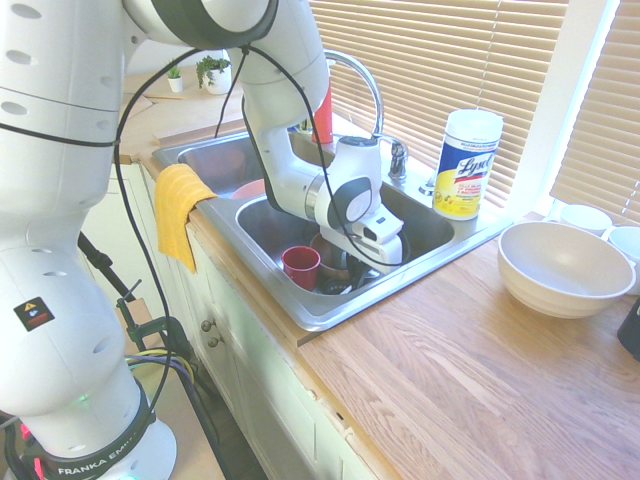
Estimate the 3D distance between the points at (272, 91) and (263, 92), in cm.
1.3
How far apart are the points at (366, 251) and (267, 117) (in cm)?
36.9
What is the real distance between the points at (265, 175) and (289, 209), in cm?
7.1
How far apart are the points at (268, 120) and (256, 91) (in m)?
0.050
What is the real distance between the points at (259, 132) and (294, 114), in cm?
10.4
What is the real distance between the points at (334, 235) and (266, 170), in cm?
24.5
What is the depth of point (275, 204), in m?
0.698
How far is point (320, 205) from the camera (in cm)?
63.1
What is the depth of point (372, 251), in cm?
76.9
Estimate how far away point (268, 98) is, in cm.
46.5
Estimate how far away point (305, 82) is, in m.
0.450
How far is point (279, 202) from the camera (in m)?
0.687
